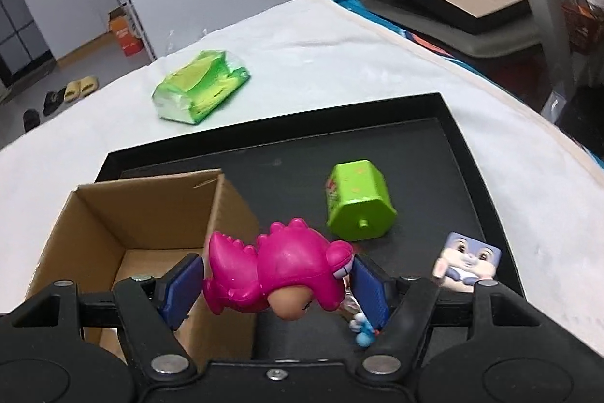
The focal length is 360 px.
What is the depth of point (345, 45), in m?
0.550
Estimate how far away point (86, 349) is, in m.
0.055
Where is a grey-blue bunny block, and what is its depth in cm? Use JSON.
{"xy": [467, 261], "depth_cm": 22.5}
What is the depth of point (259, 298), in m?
0.127
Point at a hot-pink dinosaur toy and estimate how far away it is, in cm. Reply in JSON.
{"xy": [281, 265], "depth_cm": 12.5}
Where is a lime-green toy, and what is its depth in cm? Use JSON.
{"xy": [359, 205], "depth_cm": 27.5}
